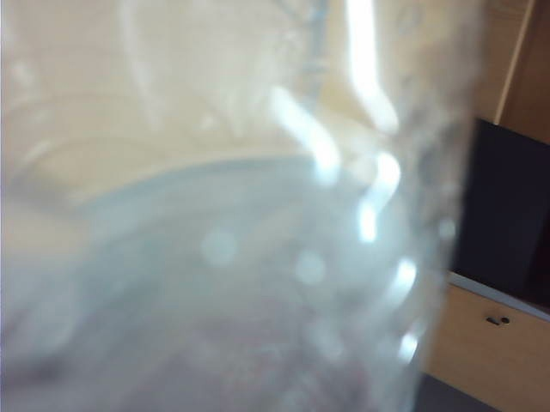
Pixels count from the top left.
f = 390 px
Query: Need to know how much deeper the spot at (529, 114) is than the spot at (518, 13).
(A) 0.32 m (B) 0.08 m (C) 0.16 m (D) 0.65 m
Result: (A)
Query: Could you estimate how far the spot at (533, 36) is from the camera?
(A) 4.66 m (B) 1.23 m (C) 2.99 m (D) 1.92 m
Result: (B)
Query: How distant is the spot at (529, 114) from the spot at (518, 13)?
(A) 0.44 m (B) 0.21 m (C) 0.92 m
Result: (A)
